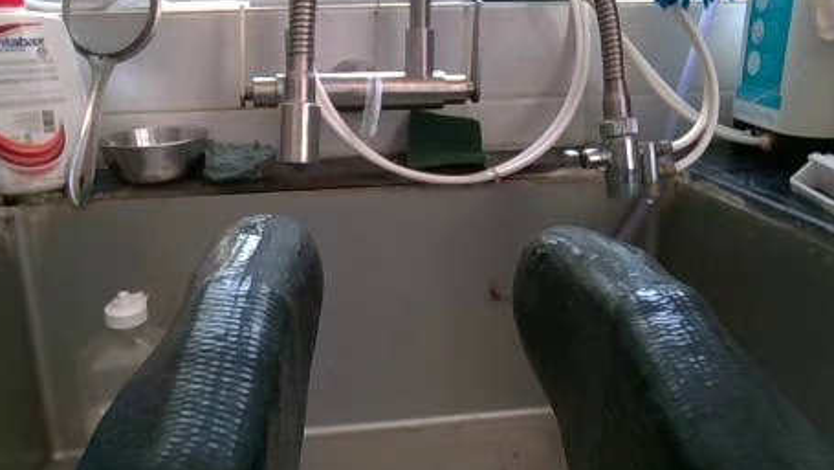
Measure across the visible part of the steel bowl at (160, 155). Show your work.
Real size ≈ 7.3 cm
Opposite edges: (103, 155), (202, 155)
Size in pixels = 202 - 103 = 99 px
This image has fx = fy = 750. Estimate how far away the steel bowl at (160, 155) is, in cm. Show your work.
Distance from the camera = focal length * real size / size in pixels = 750 * 7.3 / 99 = 55.3 cm
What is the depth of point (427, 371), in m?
0.631
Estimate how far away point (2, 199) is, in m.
0.545
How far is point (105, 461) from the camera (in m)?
0.058
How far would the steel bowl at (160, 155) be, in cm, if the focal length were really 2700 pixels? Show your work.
Distance from the camera = focal length * real size / size in pixels = 2700 * 7.3 / 99 = 199.1 cm
